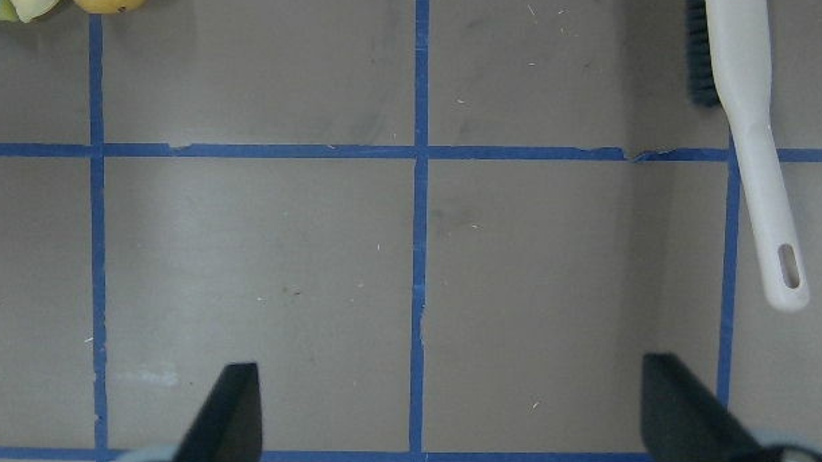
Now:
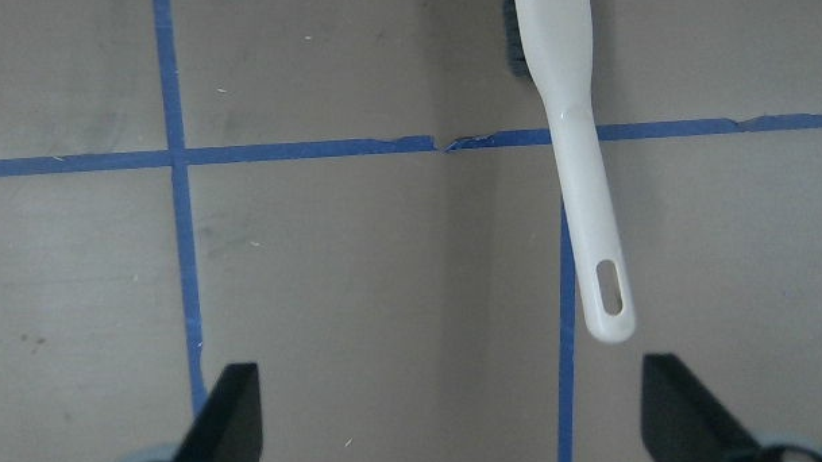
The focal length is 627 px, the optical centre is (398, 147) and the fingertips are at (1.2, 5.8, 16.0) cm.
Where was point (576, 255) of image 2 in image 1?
[758, 239]
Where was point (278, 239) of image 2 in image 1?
[494, 224]
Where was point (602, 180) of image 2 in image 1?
[781, 183]
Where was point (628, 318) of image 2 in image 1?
[804, 291]
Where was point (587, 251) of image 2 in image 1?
[769, 236]
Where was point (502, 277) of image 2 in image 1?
[674, 269]
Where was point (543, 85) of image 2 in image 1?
[730, 106]
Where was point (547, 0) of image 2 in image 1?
[738, 40]
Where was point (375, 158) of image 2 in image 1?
[576, 163]
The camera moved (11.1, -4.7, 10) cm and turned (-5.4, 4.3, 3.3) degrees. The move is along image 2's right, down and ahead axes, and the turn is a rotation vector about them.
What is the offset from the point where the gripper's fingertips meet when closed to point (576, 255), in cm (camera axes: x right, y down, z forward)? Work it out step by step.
Match in image 1: (758, 239)
Lens distortion: small
With the camera's turn undone = (758, 239) rotated by (5.4, -4.3, -3.3) degrees = (698, 158)
Shift in x = 698 - 576 = 122 px
Pixels from centre = 698 - 398 = 300 px
Depth = (focal length · move right - pixels from centre · move ahead) / shift = (627 · 11.1 - 300 · 10) / 122 = (6959.7 - 3000) / 122 = 3959.7 / 122 = 32.5 cm
Right of the camera = (x - centre x) · depth / focal length = (576 - 398) · 32.5 / 627 = 9.2 cm
Down from the camera = (y - centre y) · depth / focal length = (255 - 147) · 32.5 / 627 = 5.6 cm
From the fingertips = (right, down, depth) - fingertips = (9.2, 5.6, 32.5) - (1.2, 5.8, 16.0) = (8.0, -0.2, 16.5) cm
Between the fingers? no
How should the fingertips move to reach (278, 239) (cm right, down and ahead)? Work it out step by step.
Match in image 1: (494, 224)
Lens distortion: small
With the camera's turn undone = (494, 224) rotated by (5.4, -4.3, -3.3) degrees = (448, 160)
Shift in x = 448 - 278 = 170 px
Pixels from centre = 448 - 398 = 50 px
Depth = (focal length · move right - pixels from centre · move ahead) / shift = (627 · 11.1 - 50 · 10) / 170 = (6959.7 - 500) / 170 = 6459.7 / 170 = 38.0 cm
Right of the camera = (x - centre x) · depth / focal length = (278 - 398) · 38.0 / 627 = -7.3 cm
Down from the camera = (y - centre y) · depth / focal length = (239 - 147) · 38.0 / 627 = 5.6 cm
From the fingertips = (right, down, depth) - fingertips = (-7.3, 5.6, 38.0) - (1.2, 5.8, 16.0) = (-8.5, -0.2, 22.0) cm
Between the fingers? no
